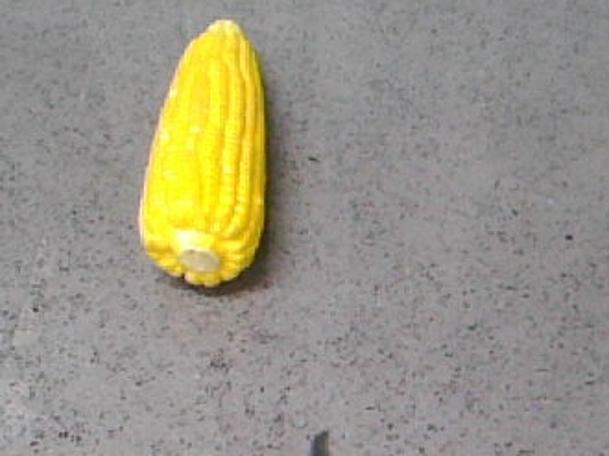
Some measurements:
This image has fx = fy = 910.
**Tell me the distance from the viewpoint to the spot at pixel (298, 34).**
53.6cm.

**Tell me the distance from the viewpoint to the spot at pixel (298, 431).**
33.5cm.

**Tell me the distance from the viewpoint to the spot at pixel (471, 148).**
45.9cm.

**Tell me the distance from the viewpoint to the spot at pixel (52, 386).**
34.9cm.

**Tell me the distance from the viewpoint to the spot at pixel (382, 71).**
50.9cm.

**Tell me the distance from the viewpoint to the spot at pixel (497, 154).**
45.5cm.

